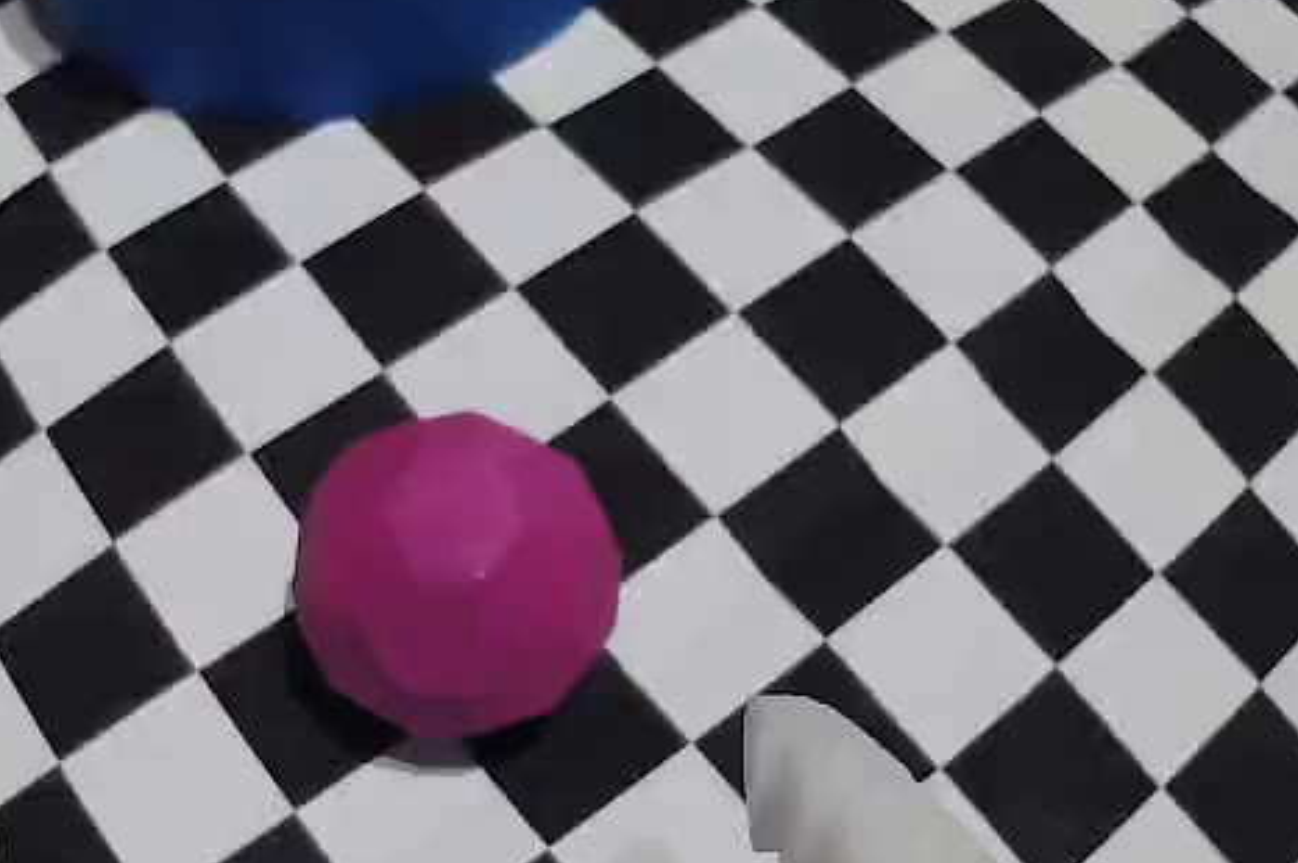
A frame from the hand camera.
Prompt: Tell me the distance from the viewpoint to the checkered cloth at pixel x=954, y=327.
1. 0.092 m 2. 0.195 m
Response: 2. 0.195 m

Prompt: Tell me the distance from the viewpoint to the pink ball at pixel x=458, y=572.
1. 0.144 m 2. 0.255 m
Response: 1. 0.144 m

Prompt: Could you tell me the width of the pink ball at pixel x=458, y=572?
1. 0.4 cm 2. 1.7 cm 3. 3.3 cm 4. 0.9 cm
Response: 3. 3.3 cm

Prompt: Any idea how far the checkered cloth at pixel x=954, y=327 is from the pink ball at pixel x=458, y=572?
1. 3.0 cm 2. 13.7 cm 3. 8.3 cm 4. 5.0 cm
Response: 3. 8.3 cm

